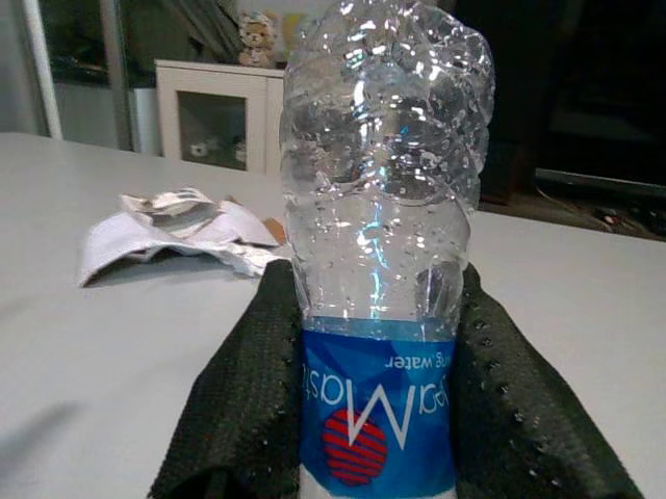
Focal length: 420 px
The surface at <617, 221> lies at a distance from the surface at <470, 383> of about 123.2 centimeters.
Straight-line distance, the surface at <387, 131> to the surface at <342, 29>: 2.2 centimeters.
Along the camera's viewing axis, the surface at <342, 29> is 8.1 centimeters out.
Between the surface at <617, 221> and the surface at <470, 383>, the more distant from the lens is the surface at <617, 221>.
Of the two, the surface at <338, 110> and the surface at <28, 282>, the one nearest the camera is the surface at <338, 110>.
